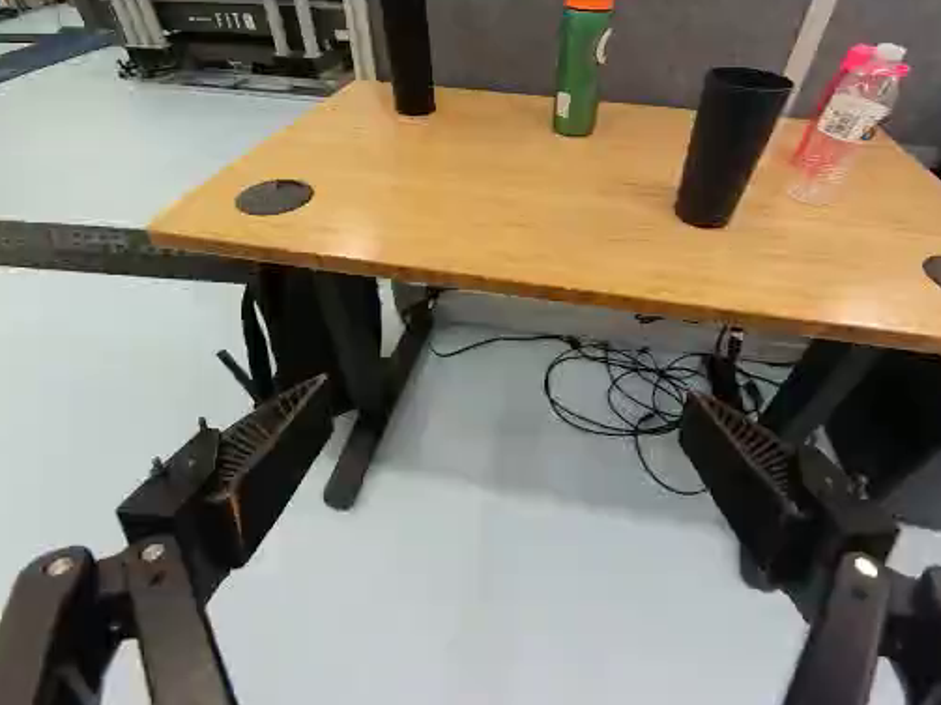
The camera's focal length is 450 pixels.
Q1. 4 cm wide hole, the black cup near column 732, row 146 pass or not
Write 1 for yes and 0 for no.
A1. 0

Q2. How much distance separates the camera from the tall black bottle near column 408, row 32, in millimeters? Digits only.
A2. 688

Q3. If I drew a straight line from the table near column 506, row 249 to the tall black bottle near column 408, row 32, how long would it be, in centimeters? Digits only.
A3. 42.9

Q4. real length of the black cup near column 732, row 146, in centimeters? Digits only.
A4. 17.1

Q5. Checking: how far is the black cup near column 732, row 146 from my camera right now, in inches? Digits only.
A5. 18.2

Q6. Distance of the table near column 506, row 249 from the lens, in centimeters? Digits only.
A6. 50.0

